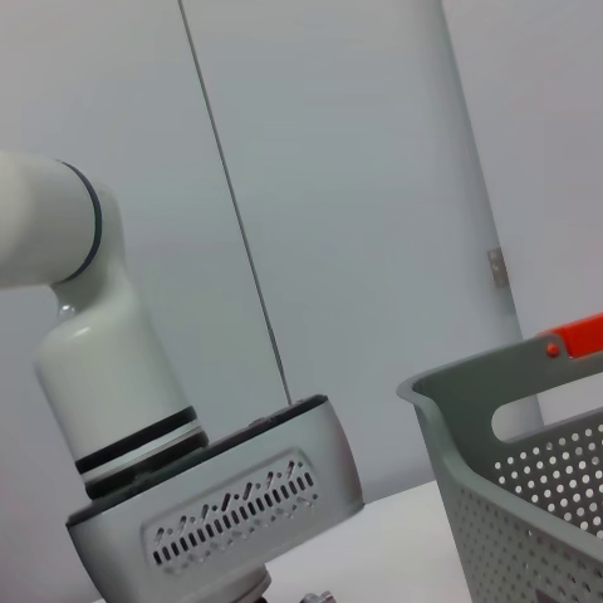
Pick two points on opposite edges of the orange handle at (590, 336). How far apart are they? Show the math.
Physical span: about 2.3 cm
Endpoints: (585, 318), (595, 350)
Span in pixels = sqrt((595 - 585)^2 + (350 - 318)^2) = 34 px
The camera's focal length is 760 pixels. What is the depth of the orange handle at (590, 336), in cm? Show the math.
Depth = focal length * physical span / span in pixels = 760 * 2.3 / 34 = 51.4 cm
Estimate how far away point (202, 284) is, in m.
0.804
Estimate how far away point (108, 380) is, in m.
0.371
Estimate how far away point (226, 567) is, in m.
0.352
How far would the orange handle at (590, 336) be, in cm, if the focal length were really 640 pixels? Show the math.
Depth = focal length * physical span / span in pixels = 640 * 2.3 / 34 = 43.3 cm
